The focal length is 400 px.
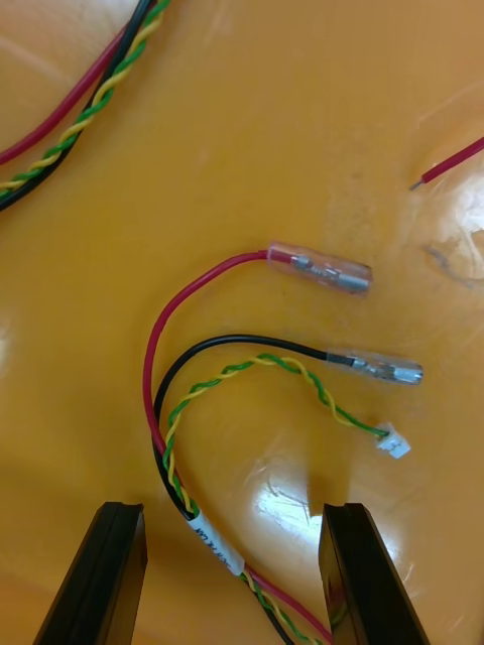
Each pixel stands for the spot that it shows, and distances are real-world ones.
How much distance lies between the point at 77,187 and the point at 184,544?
3.85 inches

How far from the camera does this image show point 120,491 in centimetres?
10.7

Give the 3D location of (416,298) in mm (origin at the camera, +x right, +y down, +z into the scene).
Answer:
(41, -5, 88)

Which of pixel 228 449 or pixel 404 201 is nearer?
pixel 404 201

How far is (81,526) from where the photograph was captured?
0.365 ft

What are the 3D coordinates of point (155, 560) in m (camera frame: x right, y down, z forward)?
(-0.023, 0.069, 0.115)

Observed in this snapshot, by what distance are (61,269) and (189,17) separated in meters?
0.056

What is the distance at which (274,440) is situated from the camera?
0.100 meters

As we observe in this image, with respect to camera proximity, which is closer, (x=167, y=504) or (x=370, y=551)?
(x=370, y=551)

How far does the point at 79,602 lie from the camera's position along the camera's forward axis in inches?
2.95

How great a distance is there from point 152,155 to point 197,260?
23 mm

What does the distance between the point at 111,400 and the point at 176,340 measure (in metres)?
0.023

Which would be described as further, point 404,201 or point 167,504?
point 167,504

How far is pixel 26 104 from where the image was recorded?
0.077 metres

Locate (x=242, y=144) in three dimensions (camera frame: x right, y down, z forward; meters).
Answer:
(0.002, -0.035, 0.079)

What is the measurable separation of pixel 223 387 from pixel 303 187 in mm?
48

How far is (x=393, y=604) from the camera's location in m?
0.074

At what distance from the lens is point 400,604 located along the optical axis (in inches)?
2.89

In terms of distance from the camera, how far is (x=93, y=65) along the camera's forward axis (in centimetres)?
7.5

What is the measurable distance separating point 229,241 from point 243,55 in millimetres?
35

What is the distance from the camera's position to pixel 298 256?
0.083 m
